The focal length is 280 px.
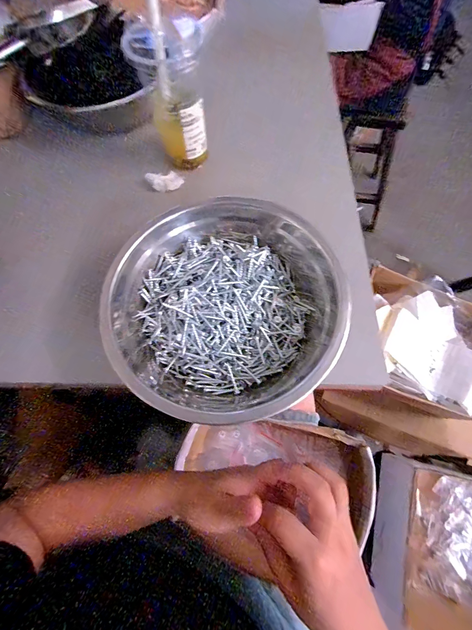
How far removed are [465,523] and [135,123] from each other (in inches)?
33.80

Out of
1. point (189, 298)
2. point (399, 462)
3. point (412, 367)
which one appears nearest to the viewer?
point (189, 298)

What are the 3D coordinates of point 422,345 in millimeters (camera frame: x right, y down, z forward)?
(409, 68, 624)

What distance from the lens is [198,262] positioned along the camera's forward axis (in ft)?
1.139

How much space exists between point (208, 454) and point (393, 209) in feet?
3.929

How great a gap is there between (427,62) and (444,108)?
0.443ft

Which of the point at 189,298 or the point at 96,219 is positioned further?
the point at 96,219

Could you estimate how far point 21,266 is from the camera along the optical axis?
1.611 ft

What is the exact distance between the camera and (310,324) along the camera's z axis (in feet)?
1.090

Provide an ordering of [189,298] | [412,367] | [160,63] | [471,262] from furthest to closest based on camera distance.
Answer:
[471,262]
[412,367]
[160,63]
[189,298]

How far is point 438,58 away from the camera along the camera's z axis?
77.9 centimetres

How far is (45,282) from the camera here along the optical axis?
548 millimetres

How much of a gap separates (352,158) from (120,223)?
96.7cm

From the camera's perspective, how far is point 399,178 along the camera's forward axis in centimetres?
106.1

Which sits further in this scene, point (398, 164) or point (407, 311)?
point (398, 164)

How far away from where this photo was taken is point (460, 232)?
39.76 inches

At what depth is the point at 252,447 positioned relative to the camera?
0.425 metres

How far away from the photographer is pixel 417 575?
0.461 m

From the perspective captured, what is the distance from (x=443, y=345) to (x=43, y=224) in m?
0.828

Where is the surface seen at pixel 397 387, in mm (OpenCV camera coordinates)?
(336, 151, 589)

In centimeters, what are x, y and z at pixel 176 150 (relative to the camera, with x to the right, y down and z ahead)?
(-9.0, -24.6, 42.7)

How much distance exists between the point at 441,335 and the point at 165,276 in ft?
2.036

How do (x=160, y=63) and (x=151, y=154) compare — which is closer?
(x=160, y=63)
